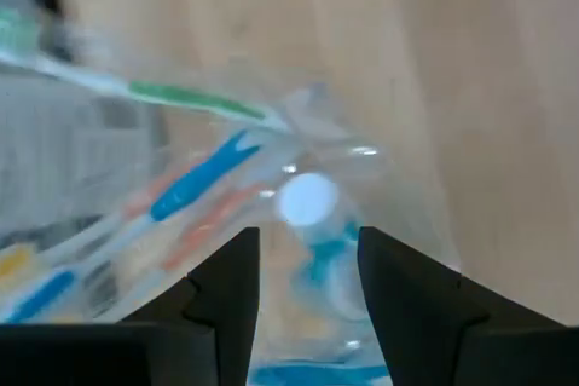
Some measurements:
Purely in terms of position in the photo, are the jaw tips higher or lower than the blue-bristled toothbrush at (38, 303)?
The jaw tips are higher in the photo.
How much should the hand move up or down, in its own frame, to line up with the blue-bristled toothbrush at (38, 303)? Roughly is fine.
The up/down offset of the blue-bristled toothbrush at (38, 303) from the tool axis, in the gripper's frame, is 3 cm down.
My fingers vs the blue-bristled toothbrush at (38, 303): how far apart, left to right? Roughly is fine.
Compared with the fingertips, the blue-bristled toothbrush at (38, 303) sits off to the side by 9 cm left.
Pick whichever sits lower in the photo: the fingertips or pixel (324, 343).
In the photo, pixel (324, 343) appears lower than the fingertips.
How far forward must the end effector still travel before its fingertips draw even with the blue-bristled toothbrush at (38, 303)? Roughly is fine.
The forward distance from the fingertips along the tool axis to the blue-bristled toothbrush at (38, 303) is 1 cm.
